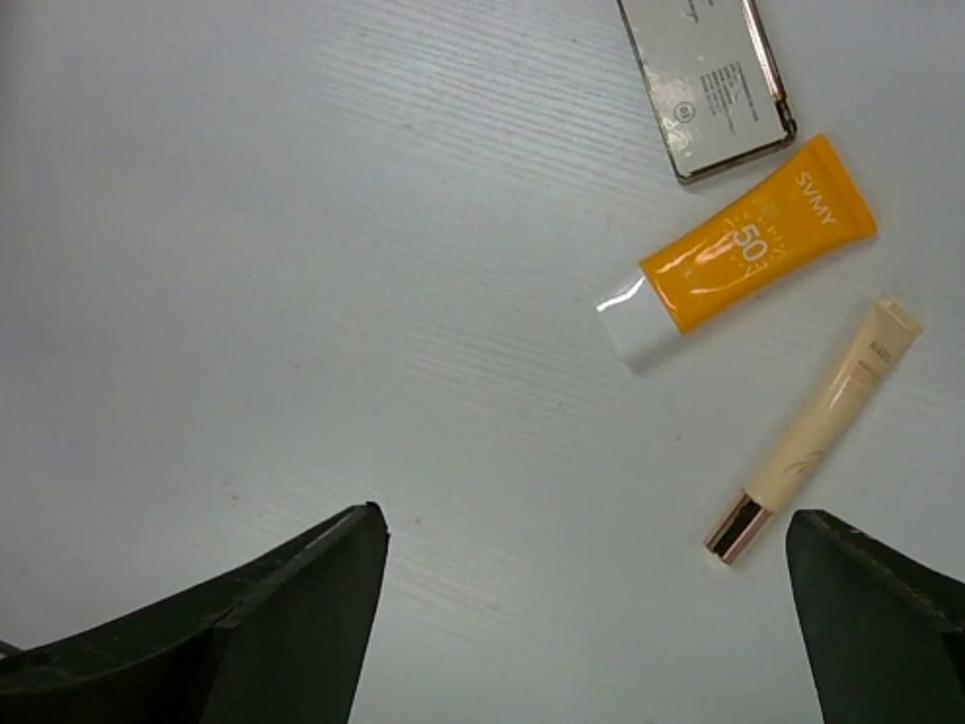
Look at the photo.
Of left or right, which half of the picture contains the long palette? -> Right.
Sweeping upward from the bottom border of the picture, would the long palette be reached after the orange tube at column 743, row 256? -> Yes.
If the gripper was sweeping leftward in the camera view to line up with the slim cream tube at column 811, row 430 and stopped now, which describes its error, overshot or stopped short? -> Overshot.
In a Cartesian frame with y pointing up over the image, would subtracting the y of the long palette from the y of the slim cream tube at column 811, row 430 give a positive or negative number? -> Negative.
